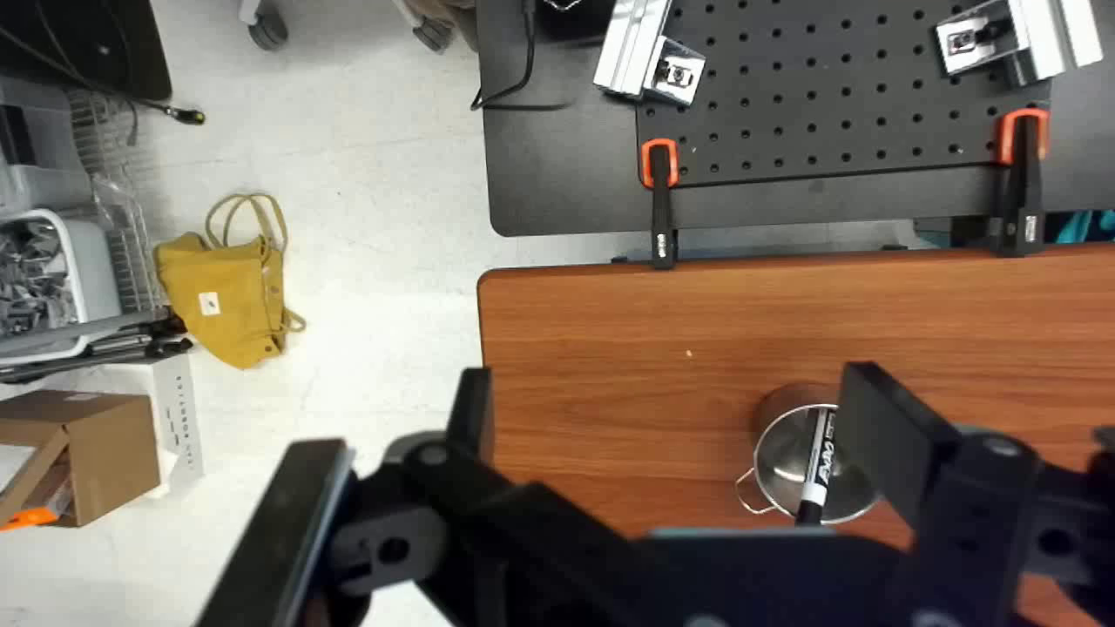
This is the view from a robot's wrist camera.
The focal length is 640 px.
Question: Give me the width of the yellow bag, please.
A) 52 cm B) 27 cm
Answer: B

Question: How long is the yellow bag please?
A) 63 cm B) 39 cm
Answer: B

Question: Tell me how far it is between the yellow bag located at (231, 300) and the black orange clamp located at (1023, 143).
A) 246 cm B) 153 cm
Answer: B

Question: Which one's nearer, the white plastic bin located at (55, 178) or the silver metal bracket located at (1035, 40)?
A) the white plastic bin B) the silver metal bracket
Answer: B

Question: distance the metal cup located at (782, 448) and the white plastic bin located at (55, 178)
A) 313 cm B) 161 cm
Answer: B

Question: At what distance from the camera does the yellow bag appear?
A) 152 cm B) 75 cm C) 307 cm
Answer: A

